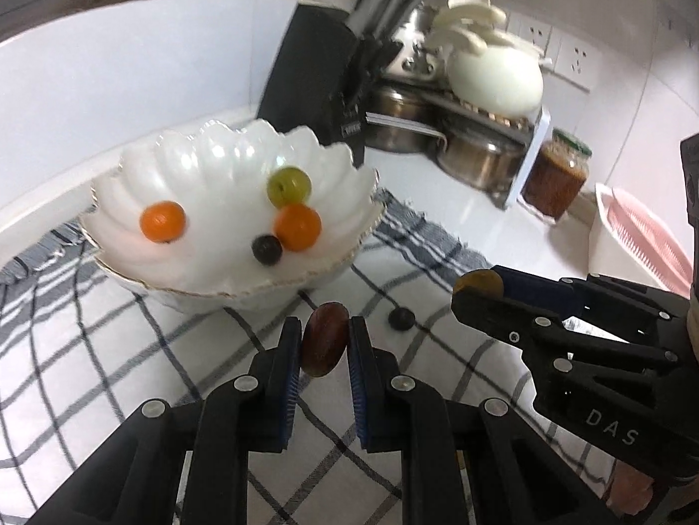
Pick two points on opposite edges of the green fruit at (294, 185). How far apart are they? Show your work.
Physical size ≈ 4.7 cm
Opposite edges: (266, 191), (310, 182)
Size in the image = sqrt((310 - 266)^2 + (191 - 182)^2) = 45 px
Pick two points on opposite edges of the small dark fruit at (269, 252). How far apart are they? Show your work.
Physical size ≈ 2.9 cm
Opposite edges: (255, 238), (278, 261)
Size in the image = sqrt((278 - 255)^2 + (261 - 238)^2) = 33 px
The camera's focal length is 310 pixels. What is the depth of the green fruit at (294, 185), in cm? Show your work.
Distance = focal length * physical size / size in the image = 310 * 4.7 / 45 = 32.4 cm
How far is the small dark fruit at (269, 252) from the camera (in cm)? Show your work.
Distance = focal length * physical size / size in the image = 310 * 2.9 / 33 = 27.2 cm
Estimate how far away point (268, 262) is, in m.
0.268
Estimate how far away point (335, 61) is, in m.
0.301
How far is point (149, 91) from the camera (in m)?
0.314
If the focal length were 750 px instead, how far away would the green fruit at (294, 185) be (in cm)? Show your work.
Distance = focal length * physical size / size in the image = 750 * 4.7 / 45 = 78.3 cm
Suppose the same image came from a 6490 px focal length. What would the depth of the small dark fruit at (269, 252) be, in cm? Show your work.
Distance = focal length * physical size / size in the image = 6490 * 2.9 / 33 = 570.3 cm
